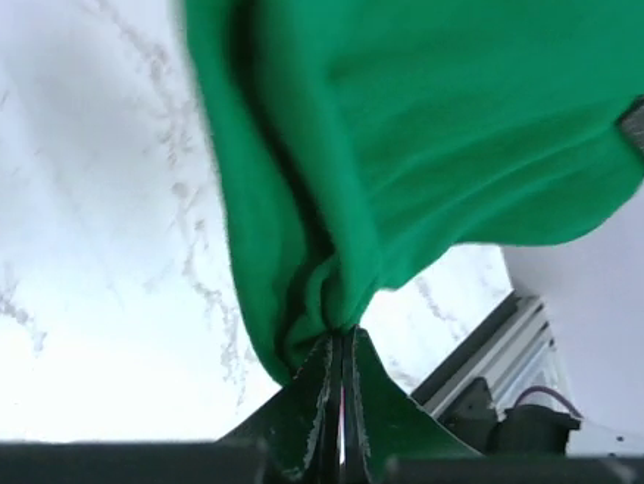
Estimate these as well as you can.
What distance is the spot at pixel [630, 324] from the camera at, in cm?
76.1
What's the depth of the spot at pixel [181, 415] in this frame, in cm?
42.0
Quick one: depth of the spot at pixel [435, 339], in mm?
647
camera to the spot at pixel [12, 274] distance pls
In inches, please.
14.0
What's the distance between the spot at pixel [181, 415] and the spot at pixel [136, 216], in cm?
14.8
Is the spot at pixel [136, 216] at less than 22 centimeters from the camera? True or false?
false
